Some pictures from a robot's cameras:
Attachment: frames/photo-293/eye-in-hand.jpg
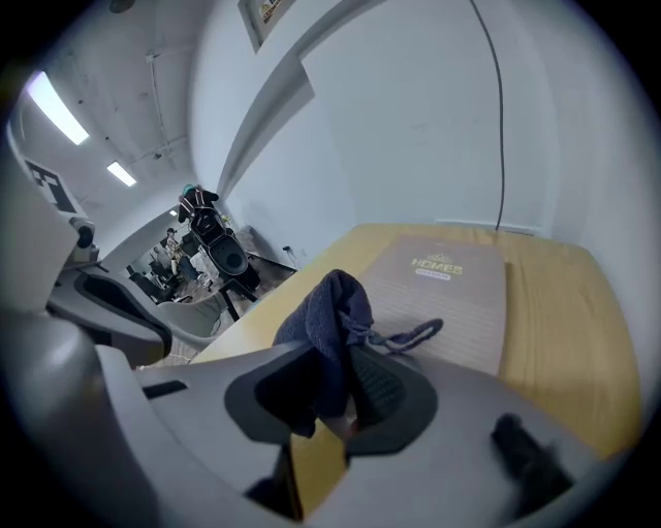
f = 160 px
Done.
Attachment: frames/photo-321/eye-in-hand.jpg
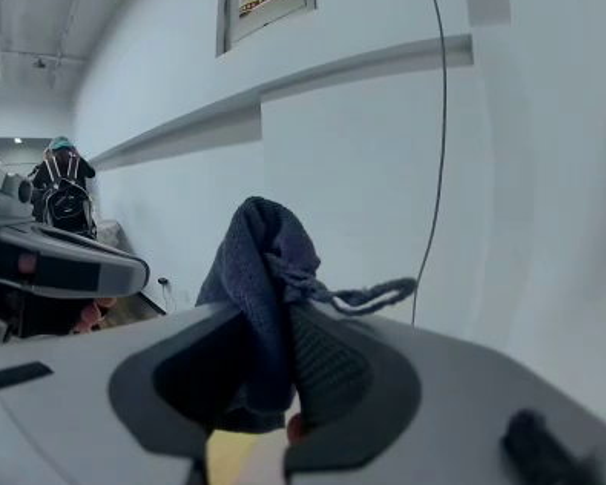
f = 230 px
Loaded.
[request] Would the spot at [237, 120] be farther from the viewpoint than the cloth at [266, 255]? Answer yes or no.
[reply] Yes
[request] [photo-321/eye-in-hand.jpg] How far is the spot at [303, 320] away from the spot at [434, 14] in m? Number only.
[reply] 0.68
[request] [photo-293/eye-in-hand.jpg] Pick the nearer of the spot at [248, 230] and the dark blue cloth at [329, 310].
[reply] dark blue cloth at [329, 310]
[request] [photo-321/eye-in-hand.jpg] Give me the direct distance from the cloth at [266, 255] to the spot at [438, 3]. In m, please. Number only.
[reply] 0.68
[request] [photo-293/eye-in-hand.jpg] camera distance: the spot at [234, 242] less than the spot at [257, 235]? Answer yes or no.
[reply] Yes
